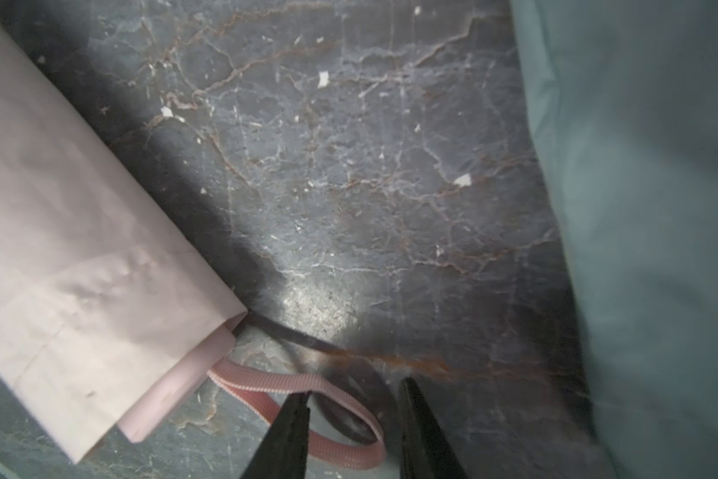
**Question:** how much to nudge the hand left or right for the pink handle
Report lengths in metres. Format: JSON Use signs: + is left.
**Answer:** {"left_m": 0.036}

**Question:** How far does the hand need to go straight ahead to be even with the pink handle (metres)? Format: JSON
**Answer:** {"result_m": 0.006}

